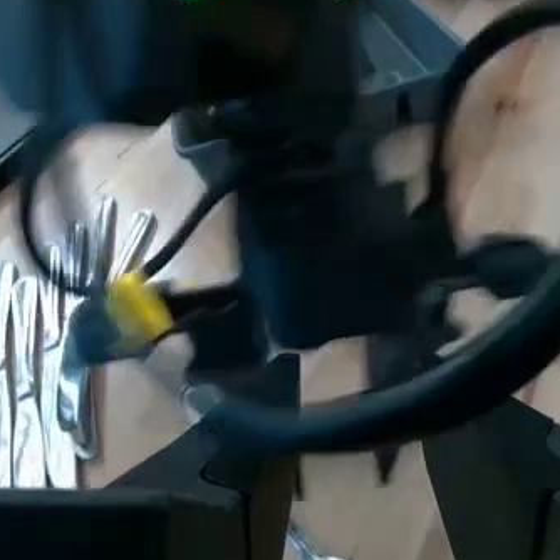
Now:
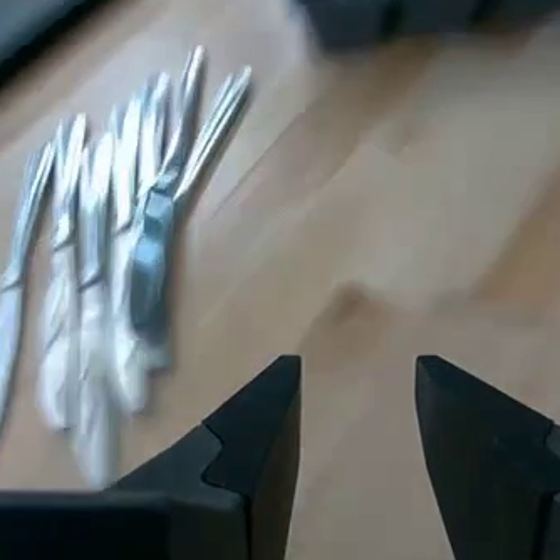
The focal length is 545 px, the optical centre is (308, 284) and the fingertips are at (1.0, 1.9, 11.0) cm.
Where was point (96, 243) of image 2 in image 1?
[27, 364]
